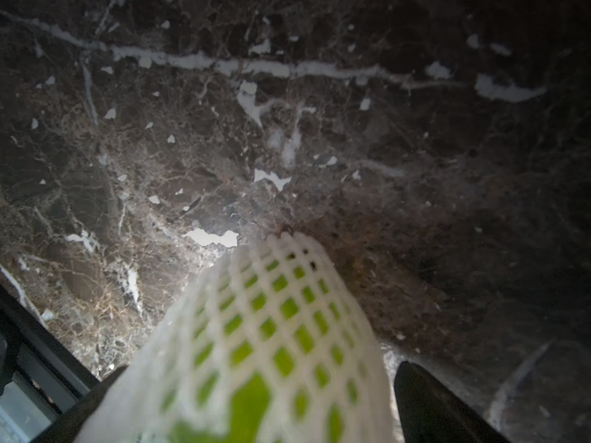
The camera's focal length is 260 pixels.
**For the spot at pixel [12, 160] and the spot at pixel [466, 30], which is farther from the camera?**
spot at pixel [12, 160]

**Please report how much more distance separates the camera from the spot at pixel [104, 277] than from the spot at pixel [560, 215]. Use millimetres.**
53

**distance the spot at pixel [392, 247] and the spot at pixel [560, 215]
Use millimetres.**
56

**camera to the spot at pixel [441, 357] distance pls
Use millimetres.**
119

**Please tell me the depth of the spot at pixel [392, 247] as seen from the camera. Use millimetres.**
119

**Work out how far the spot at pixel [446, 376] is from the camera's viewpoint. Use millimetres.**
119

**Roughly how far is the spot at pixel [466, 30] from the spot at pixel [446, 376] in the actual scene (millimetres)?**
128

